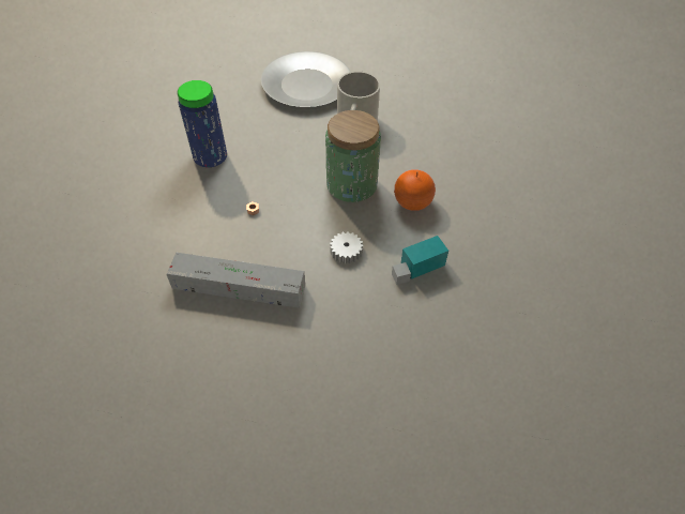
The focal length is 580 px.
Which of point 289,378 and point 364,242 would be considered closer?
point 289,378

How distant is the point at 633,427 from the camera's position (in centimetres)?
75.4

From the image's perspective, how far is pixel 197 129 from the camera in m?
0.962

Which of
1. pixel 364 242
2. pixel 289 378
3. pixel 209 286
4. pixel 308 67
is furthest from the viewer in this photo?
pixel 308 67

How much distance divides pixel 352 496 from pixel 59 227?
631mm

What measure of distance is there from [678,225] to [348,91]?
624mm

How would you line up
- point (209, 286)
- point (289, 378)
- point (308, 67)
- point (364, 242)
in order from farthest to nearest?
point (308, 67)
point (364, 242)
point (209, 286)
point (289, 378)

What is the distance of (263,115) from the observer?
112.7 cm

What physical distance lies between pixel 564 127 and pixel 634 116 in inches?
5.99

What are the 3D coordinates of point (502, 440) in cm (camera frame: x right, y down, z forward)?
(20.6, 23.6, 74.4)

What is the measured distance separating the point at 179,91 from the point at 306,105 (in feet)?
0.876

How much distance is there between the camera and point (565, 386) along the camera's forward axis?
31.09 inches

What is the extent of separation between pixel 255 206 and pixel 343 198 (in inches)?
5.81

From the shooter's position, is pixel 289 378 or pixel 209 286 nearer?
pixel 289 378

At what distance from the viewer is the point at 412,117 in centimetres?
112.7

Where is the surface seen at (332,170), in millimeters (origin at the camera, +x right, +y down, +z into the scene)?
(-17, -140, 947)

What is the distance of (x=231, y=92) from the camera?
116.8cm

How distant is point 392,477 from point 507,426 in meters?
0.167

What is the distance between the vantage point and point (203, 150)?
3.280 feet

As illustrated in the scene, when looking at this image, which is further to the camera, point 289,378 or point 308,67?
point 308,67

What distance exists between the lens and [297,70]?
3.964 feet

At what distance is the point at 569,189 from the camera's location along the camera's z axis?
3.328 ft

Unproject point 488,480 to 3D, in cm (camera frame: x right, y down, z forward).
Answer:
(18.0, 27.5, 71.4)
